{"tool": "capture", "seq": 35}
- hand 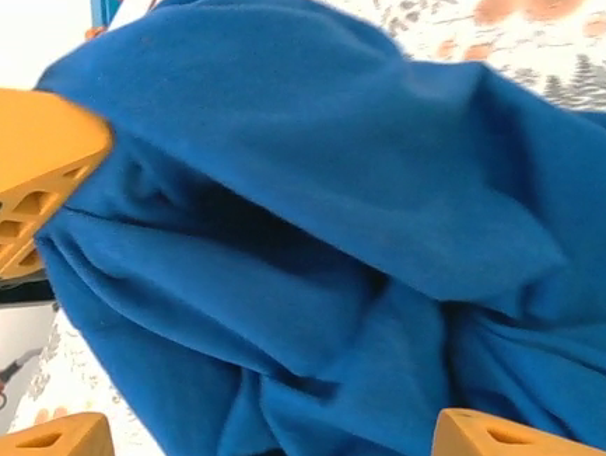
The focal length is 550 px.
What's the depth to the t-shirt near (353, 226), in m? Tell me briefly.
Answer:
It's roughly 0.167m from the lens.
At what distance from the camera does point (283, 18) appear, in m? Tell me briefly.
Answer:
Estimated at 0.175m.
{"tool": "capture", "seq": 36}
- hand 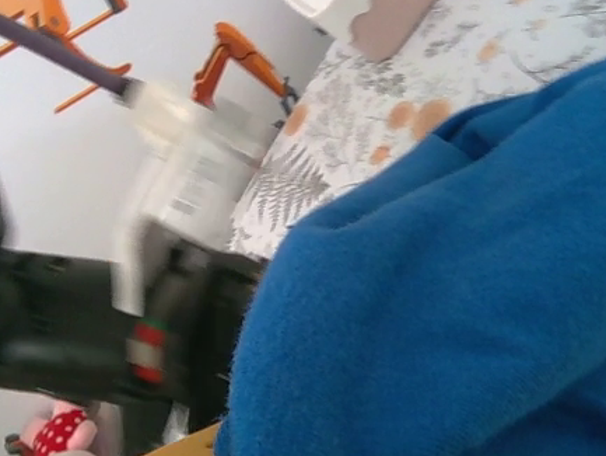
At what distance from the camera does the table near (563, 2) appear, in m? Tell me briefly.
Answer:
Its depth is about 0.404m.
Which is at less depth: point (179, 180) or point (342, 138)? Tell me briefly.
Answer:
Point (179, 180), by the look of it.
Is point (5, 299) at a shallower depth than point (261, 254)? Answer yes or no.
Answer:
Yes.
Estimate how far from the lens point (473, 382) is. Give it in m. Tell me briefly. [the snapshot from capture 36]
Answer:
Roughly 0.071m from the viewpoint.
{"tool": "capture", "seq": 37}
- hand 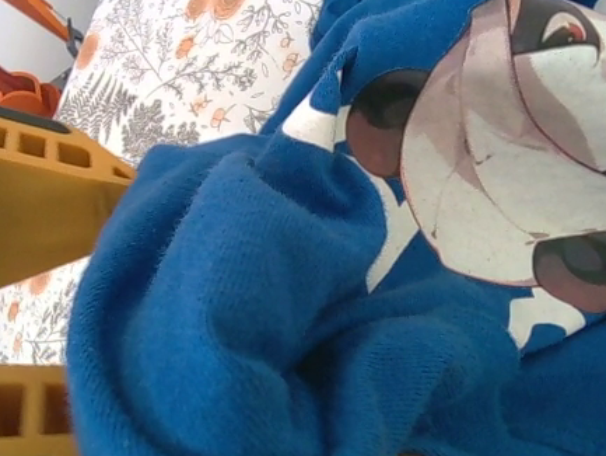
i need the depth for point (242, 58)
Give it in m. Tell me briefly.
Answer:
I'd estimate 0.406m.
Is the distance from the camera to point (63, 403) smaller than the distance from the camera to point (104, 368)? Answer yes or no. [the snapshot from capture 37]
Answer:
No.
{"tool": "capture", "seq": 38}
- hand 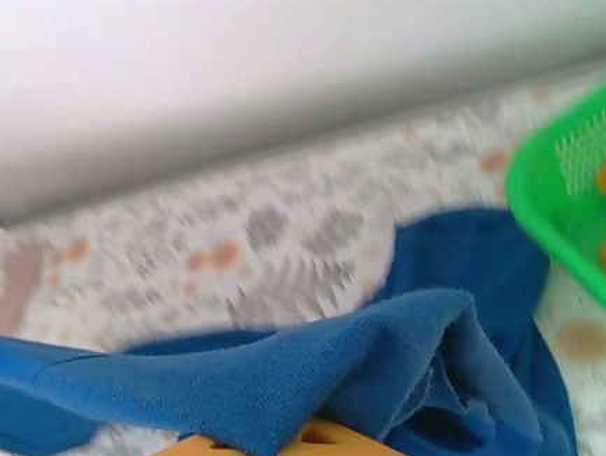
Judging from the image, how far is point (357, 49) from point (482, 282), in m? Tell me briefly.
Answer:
Straight line: 0.277m.
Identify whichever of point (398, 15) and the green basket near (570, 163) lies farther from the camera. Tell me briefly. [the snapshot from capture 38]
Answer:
Point (398, 15), I'd say.
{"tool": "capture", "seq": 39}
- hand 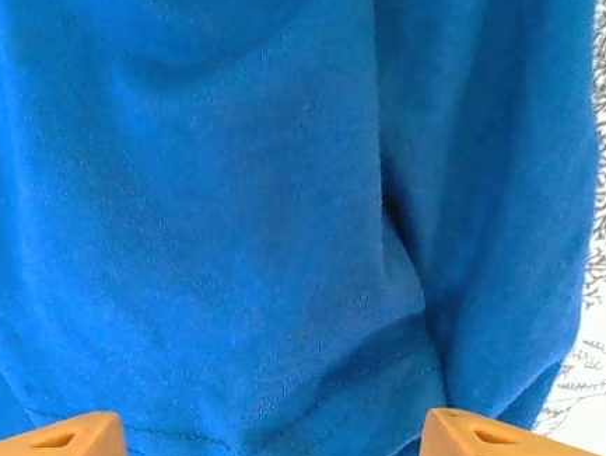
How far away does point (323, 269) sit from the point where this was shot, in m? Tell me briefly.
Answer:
The depth is 0.135m.
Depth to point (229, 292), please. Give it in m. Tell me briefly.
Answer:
Looks like 0.138m.
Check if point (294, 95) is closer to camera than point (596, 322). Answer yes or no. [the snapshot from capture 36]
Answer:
No.
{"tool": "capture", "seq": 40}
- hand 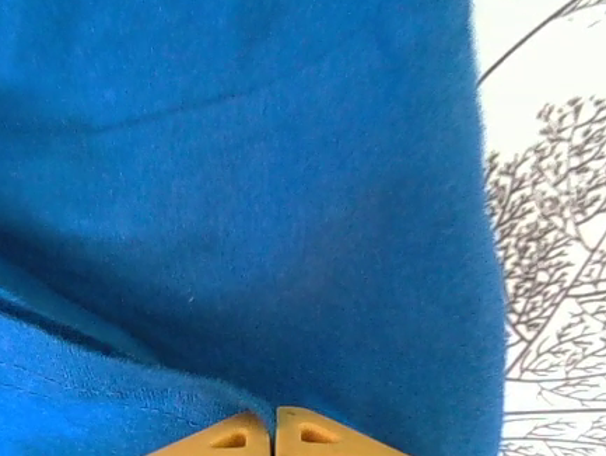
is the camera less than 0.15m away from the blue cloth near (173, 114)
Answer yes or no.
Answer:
Yes.
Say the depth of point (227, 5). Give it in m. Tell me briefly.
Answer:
Its depth is about 0.088m.
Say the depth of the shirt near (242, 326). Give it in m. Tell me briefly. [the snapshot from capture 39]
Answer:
The depth is 0.137m.
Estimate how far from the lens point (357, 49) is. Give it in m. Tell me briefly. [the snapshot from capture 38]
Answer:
Estimated at 0.596m.
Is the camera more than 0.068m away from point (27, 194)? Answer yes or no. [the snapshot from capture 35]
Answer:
Yes.
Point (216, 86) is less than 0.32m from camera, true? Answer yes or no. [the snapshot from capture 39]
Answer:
Yes.
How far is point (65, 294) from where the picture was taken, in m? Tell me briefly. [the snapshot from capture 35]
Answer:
Roughly 0.172m from the viewpoint.
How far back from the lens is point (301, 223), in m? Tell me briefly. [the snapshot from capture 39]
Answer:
It's roughly 0.134m from the lens.
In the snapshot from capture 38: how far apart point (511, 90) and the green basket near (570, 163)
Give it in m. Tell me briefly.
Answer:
Somewhere around 0.171m.
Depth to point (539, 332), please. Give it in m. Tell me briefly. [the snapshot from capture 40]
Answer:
Depth: 0.102m.
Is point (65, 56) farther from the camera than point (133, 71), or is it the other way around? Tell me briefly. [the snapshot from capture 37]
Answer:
Point (65, 56) is more distant.
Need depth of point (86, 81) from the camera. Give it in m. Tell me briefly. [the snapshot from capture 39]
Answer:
Point (86, 81) sits about 0.137m away.
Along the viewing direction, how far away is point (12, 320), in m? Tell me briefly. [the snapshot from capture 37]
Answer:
Approximately 0.523m.
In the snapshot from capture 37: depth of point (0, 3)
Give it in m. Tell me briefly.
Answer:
The camera is 0.585m from point (0, 3).
